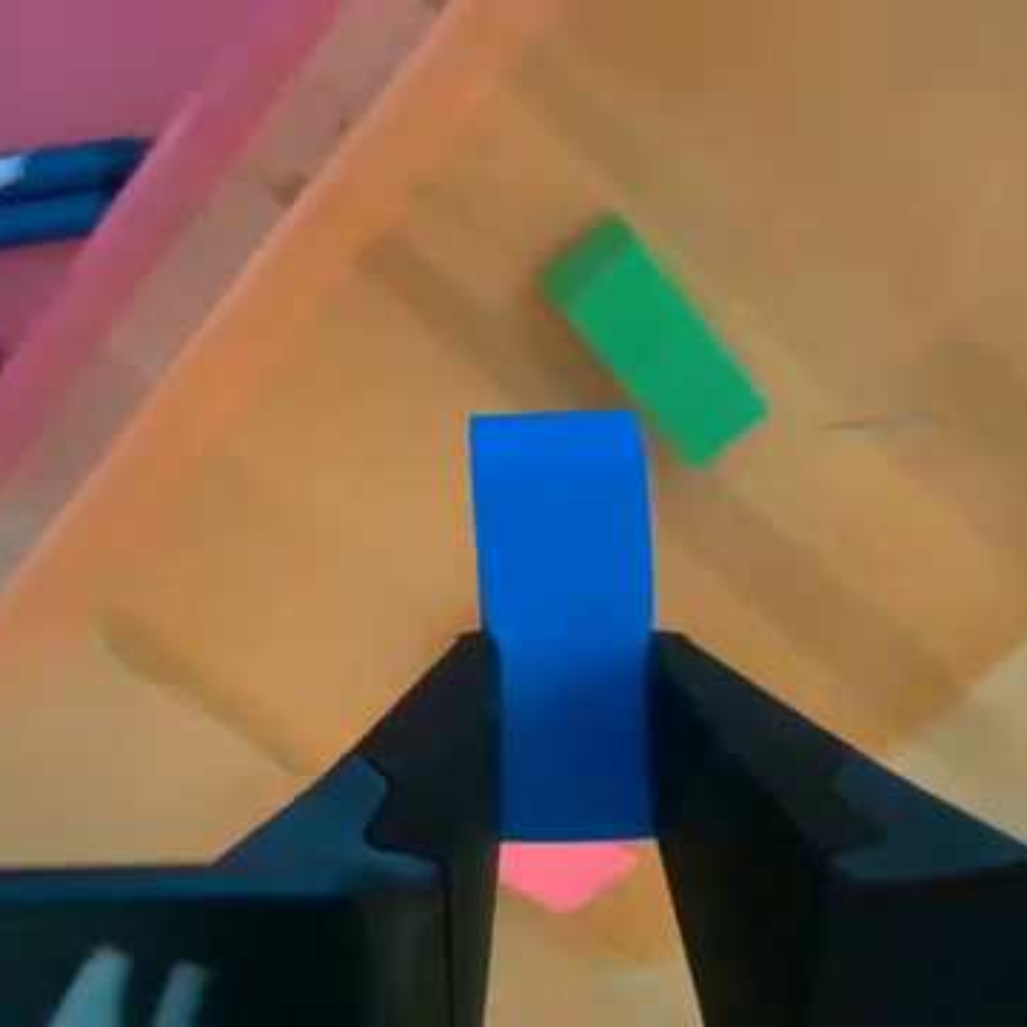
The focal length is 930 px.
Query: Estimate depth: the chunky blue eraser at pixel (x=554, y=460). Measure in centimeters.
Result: 10.0 cm.
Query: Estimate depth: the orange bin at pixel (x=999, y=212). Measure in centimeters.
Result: 17.8 cm.
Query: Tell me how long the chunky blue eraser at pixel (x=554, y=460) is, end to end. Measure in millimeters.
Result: 46 mm.
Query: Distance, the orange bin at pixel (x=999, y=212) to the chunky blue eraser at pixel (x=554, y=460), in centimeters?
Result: 13.2 cm.
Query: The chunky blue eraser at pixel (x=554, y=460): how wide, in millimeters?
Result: 18 mm.
